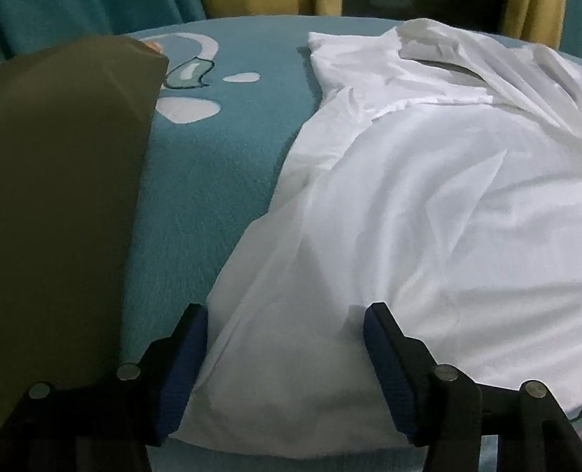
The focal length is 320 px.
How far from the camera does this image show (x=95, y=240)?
129mm

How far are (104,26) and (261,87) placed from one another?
462 mm

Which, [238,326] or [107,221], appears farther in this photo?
[107,221]

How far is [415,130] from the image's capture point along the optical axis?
20.0 centimetres

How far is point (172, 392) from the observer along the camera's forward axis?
0.074 m

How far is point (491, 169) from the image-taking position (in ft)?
0.585

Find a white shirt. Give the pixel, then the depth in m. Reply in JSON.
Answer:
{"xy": [474, 207], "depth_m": 0.156}

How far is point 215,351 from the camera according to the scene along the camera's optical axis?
10.8cm

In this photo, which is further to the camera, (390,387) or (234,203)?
(234,203)

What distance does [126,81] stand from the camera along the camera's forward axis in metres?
0.200

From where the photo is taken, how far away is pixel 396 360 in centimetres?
8.1

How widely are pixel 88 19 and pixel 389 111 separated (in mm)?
572

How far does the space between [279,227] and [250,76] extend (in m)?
0.197

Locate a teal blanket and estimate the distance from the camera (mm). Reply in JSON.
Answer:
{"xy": [195, 197], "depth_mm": 171}

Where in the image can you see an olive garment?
(11, 207)

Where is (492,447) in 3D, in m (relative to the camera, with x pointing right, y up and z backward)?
(0.072, -0.076, -0.080)

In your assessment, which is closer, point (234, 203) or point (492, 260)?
point (492, 260)

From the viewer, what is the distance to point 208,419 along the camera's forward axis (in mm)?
96

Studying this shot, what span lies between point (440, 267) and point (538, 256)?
61mm

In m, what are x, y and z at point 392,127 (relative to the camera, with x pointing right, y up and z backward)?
(0.068, 0.072, -0.199)
